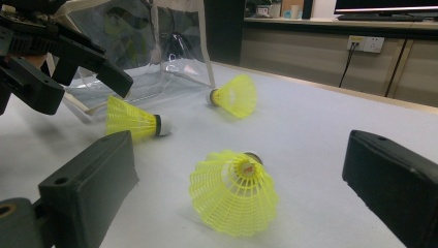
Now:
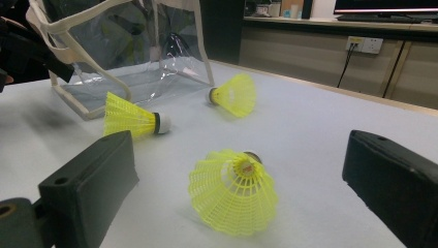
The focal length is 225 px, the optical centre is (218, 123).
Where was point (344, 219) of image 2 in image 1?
[345, 219]
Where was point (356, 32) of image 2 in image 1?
[357, 31]
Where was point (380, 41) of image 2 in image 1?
[381, 40]
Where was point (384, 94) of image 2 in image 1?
[387, 93]
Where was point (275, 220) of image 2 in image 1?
[276, 221]
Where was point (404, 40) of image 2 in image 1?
[405, 39]
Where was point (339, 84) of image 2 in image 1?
[341, 83]
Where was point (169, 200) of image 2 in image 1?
[171, 202]
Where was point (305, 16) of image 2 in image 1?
[305, 16]
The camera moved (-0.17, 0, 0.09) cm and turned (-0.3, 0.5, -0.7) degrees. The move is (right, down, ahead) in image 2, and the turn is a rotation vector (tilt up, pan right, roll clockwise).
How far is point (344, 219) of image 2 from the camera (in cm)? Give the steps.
Same point in image 1: (345, 219)
Lens distortion: small
Without the rotation = (345, 219) rotated by (0.3, -0.5, 0.7) degrees = (341, 219)
Shift in x = 341 - 344 = -3 px, too small to triangulate
Depth ~ 17.5 cm
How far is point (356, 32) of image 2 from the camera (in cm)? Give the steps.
Same point in image 1: (357, 31)
Lens distortion: small
Without the rotation = (357, 31) rotated by (0.3, -0.5, 0.7) degrees = (356, 32)
Shift in x = 356 - 356 = 0 px, too small to triangulate
Depth ~ 138.3 cm
